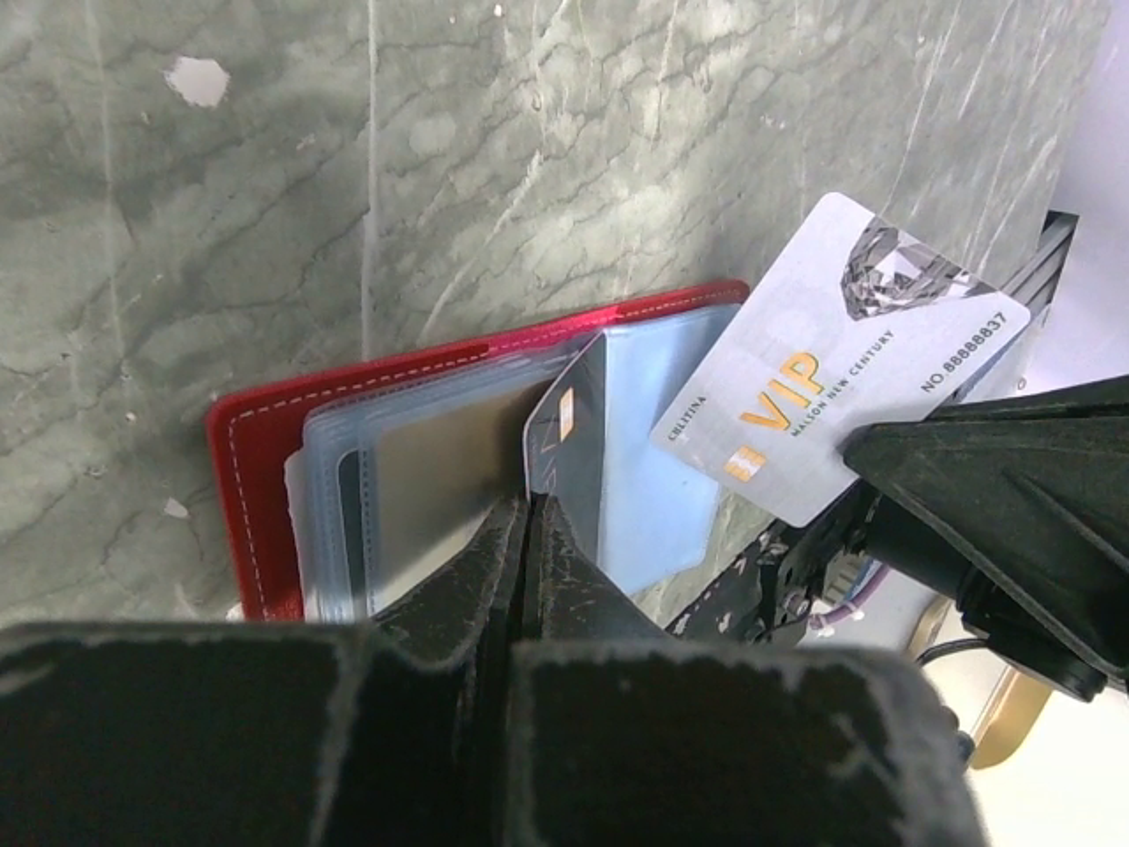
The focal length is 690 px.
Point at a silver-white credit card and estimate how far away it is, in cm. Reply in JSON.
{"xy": [865, 327], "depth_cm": 16.4}
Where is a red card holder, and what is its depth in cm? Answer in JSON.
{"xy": [256, 422], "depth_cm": 11.9}
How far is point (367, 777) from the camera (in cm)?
4.0
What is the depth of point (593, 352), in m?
0.17
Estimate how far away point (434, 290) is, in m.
0.14
